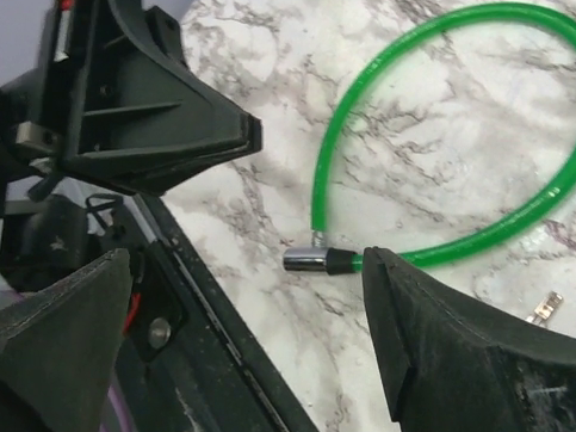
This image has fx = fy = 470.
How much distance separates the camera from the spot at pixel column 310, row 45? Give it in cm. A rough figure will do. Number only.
45
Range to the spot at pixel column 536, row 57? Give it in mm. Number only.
324
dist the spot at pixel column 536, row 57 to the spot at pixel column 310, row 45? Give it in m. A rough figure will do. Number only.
0.21
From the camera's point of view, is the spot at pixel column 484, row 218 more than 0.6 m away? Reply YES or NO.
NO
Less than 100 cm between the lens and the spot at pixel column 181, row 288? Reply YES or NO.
YES
